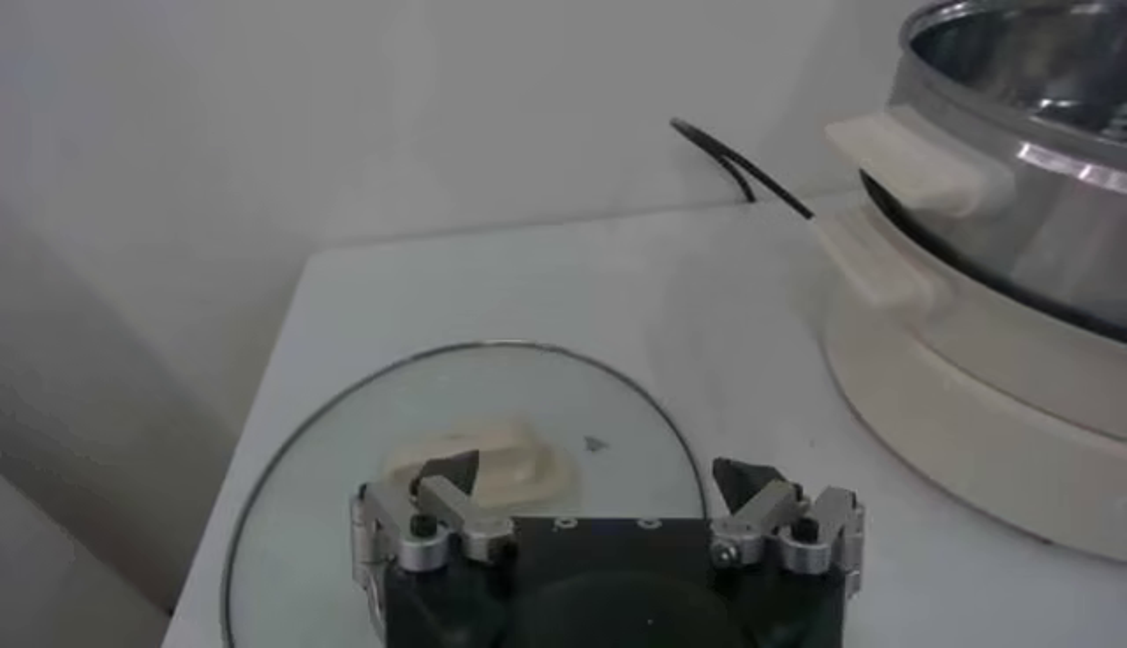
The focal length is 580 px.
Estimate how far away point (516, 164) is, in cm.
54.7
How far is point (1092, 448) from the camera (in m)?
0.275
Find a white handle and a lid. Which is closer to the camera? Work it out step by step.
White handle: pixel (937, 175), depth ≈ 25.0 cm
Lid: pixel (294, 604), depth ≈ 31.2 cm
Compare the depths: 25.0 < 31.2
Answer: white handle
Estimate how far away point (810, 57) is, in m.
0.520
